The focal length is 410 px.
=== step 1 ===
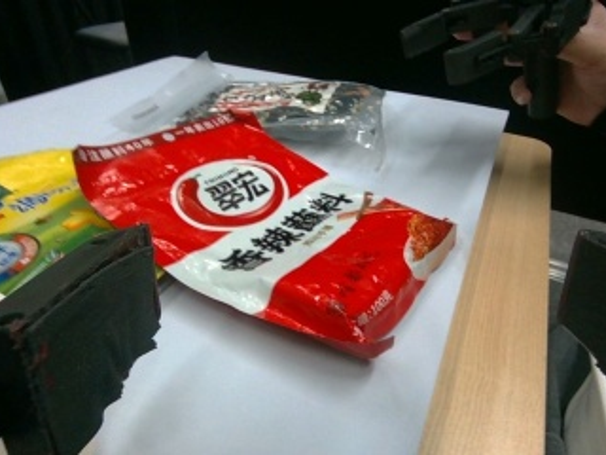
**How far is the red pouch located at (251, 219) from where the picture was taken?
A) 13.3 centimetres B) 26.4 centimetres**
B) 26.4 centimetres

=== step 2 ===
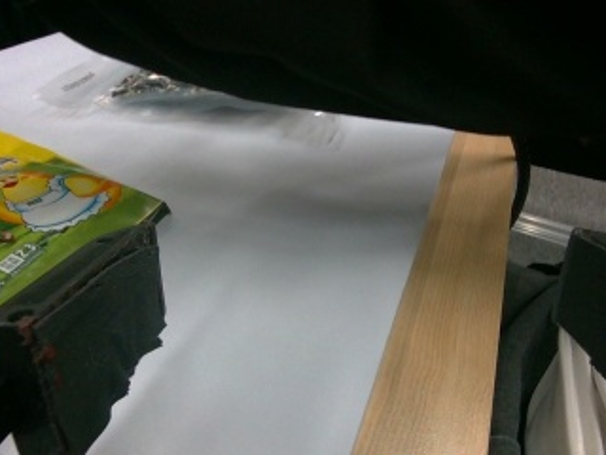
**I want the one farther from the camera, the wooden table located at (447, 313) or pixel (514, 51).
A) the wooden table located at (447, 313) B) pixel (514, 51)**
A) the wooden table located at (447, 313)

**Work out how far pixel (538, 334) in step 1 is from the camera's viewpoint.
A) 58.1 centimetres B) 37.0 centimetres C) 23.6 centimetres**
C) 23.6 centimetres

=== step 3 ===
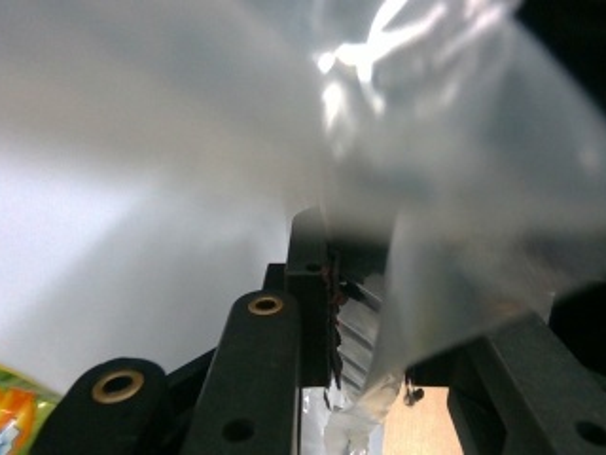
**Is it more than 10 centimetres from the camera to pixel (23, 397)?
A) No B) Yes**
B) Yes

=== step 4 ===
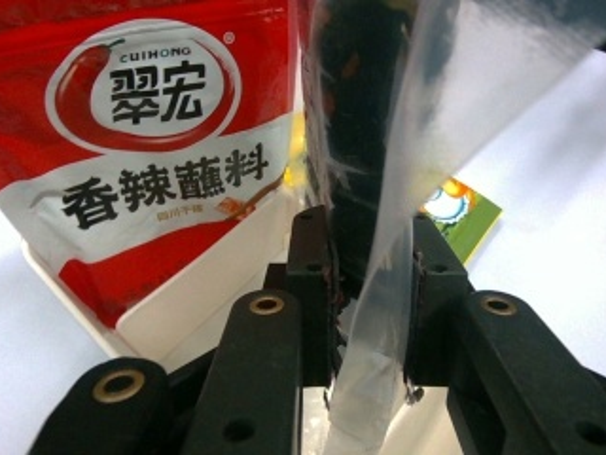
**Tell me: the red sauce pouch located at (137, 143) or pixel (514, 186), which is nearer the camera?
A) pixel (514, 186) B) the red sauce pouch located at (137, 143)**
B) the red sauce pouch located at (137, 143)

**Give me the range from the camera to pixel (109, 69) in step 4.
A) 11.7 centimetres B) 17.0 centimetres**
B) 17.0 centimetres

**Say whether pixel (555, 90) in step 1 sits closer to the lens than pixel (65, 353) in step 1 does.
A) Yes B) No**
B) No

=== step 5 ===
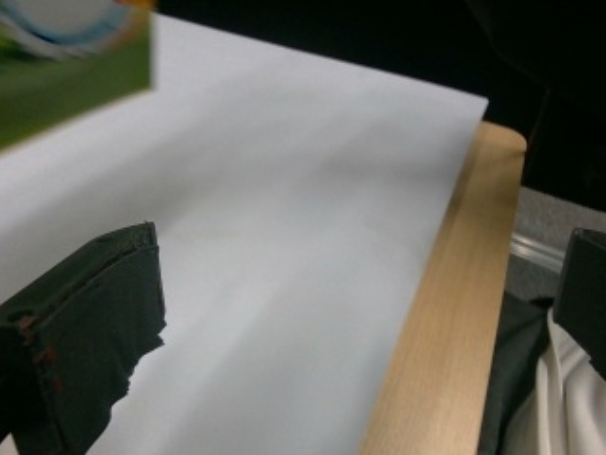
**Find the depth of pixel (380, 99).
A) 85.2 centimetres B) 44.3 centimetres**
B) 44.3 centimetres

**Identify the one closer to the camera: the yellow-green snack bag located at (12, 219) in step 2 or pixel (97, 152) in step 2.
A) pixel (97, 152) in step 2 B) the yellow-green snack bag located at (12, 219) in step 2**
B) the yellow-green snack bag located at (12, 219) in step 2

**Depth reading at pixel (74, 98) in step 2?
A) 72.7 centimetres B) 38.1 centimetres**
B) 38.1 centimetres

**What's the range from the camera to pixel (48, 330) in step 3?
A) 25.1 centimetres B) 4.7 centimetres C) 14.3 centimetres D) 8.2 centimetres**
A) 25.1 centimetres

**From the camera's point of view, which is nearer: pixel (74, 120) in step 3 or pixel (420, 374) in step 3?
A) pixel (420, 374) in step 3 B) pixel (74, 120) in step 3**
A) pixel (420, 374) in step 3

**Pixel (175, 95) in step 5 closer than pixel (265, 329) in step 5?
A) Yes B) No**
B) No

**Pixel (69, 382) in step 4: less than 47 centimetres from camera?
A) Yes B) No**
A) Yes

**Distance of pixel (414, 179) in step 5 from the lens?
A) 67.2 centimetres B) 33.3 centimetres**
B) 33.3 centimetres

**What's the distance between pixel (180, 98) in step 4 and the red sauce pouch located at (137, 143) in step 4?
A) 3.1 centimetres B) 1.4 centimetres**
A) 3.1 centimetres

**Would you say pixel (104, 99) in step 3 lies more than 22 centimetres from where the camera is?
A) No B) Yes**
B) Yes

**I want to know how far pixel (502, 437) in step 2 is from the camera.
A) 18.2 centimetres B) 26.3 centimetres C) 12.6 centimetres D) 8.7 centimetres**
A) 18.2 centimetres

